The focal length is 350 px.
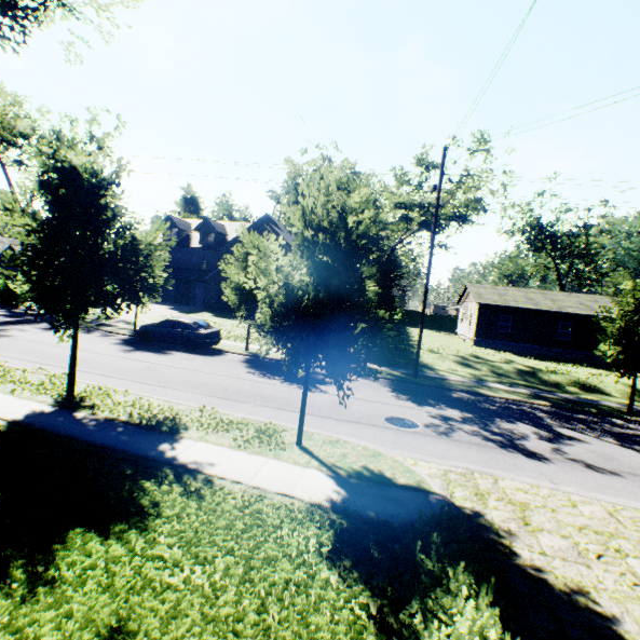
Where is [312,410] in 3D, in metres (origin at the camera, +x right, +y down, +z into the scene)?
(-0.27, 2.98, 11.50)

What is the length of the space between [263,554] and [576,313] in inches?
1403

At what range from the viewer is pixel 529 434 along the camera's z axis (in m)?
11.8

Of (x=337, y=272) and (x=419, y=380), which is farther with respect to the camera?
(x=419, y=380)

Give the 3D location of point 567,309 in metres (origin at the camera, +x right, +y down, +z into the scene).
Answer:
(22.45, -1.02, 32.01)

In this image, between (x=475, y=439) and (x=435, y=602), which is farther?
(x=475, y=439)

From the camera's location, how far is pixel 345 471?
296 inches

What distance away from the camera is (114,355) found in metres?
15.6

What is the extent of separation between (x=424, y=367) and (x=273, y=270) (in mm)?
17709

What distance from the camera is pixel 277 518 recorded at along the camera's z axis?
5.61 m

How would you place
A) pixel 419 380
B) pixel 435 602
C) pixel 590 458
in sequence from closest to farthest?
pixel 435 602 < pixel 590 458 < pixel 419 380

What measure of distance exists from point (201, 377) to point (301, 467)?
783 centimetres

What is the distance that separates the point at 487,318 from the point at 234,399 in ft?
96.9

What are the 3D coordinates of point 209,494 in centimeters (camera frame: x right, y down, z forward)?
(-192, 303, 604)

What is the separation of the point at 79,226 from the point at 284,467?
813 centimetres

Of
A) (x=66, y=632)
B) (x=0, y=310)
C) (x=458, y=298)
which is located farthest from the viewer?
(x=458, y=298)

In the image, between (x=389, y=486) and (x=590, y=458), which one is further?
(x=590, y=458)

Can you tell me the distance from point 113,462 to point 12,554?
2.82 m

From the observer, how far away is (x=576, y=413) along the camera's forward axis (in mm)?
15578

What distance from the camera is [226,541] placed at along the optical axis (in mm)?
4860

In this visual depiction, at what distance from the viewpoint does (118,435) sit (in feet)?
25.6

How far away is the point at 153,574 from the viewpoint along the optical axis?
398cm

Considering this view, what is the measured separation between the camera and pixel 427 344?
98.7 feet
